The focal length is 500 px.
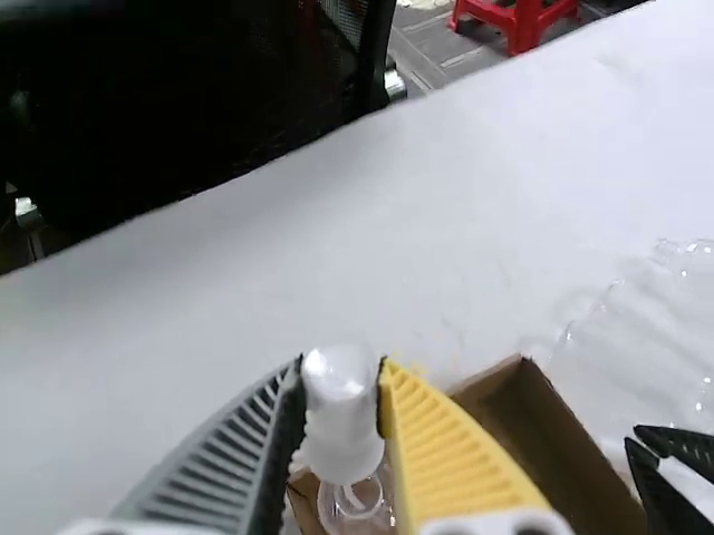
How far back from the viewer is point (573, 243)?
0.399m

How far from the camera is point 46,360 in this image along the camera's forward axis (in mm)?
385

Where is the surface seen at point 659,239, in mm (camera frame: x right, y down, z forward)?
(235, -23, 395)

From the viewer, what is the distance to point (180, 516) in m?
0.077

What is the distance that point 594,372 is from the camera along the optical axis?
13.51 inches

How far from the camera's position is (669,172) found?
0.429 meters

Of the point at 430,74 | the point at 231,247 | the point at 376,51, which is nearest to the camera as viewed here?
the point at 231,247

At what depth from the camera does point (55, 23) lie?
1.058 feet

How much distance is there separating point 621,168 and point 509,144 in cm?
9.7

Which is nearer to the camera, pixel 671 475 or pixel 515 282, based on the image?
pixel 671 475

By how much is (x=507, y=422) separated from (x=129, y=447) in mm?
254

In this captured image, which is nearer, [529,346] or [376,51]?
[529,346]

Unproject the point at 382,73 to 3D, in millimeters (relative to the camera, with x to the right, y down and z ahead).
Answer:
(29, -246, 635)

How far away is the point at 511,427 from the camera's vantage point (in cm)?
32.4

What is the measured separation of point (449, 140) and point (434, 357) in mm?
215

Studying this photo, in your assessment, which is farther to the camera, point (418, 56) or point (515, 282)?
point (418, 56)

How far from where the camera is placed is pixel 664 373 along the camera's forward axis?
0.339 meters

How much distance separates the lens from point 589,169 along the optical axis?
438mm

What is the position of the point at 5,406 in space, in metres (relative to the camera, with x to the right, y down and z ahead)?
(-0.259, 0.101, 0.368)

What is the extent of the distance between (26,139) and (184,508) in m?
0.496

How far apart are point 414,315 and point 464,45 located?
159.3cm

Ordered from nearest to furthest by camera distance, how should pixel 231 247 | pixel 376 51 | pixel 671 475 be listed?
pixel 671 475, pixel 231 247, pixel 376 51

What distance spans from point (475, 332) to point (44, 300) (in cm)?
34.7
